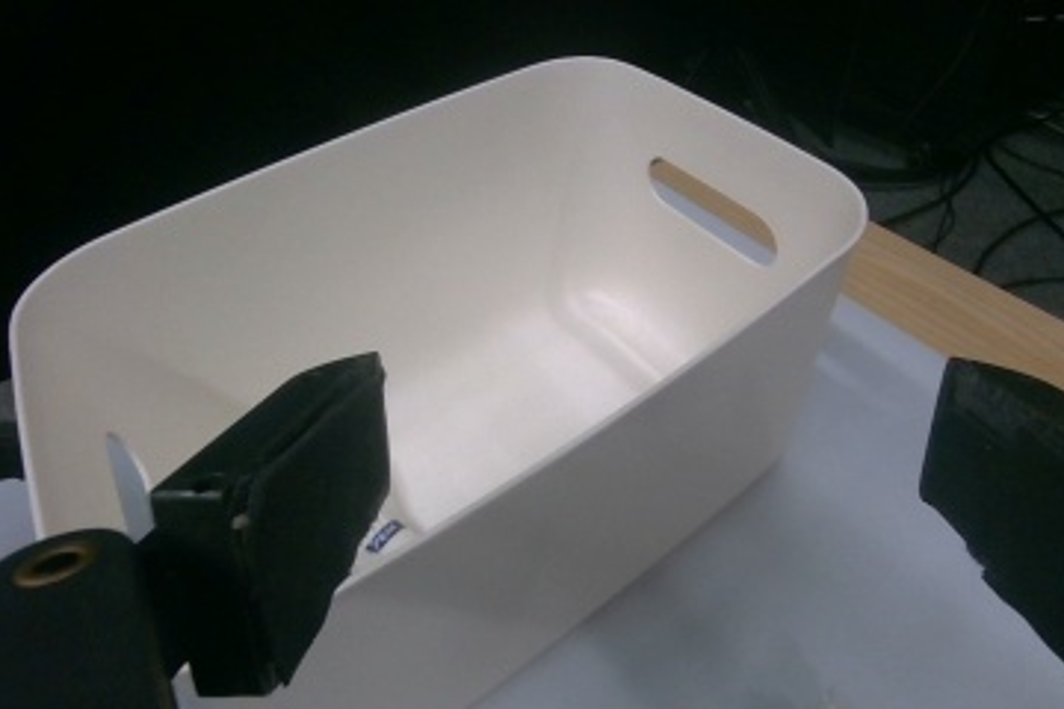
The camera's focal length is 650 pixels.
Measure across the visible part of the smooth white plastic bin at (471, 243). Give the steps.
Actual size ≈ 22.1 cm
Edge pixels: (355, 135), (559, 633)
Size in the image = √((559 - 355)² + (633 - 135)²) = 538 px
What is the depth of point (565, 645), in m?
0.27
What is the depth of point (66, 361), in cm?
22.2
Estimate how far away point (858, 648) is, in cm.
26.0
